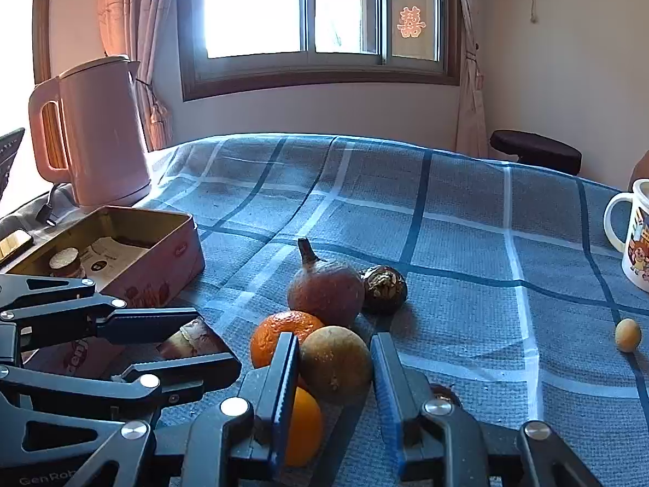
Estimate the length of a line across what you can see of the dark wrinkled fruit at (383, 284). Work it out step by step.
Actual size ~ 3.6 cm
Opposite edges: (383, 265), (385, 313)
Size in pixels = sqrt((385 - 383)**2 + (313 - 265)**2) = 48 px
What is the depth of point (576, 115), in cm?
168.1
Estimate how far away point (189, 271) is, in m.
0.272
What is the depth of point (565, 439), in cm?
13.4
